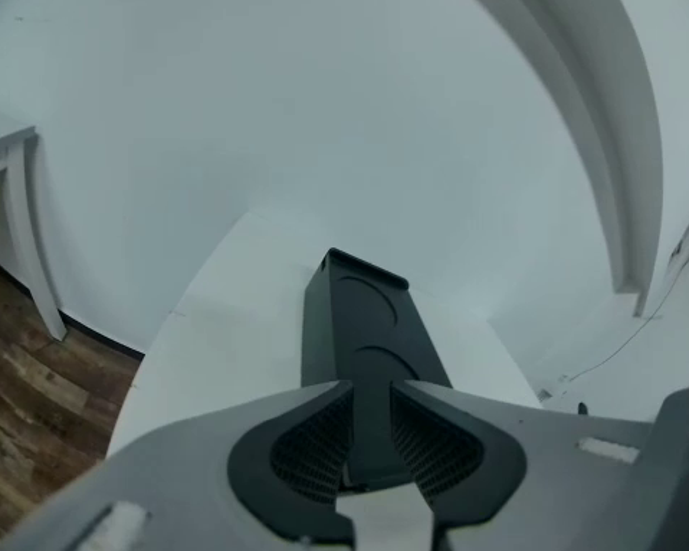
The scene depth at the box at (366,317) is 7.9 inches.
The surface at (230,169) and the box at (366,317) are 12.8 inches apart.
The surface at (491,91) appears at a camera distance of 10.1 inches.
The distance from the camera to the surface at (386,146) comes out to 12.6 inches.
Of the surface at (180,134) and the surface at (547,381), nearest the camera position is the surface at (180,134).
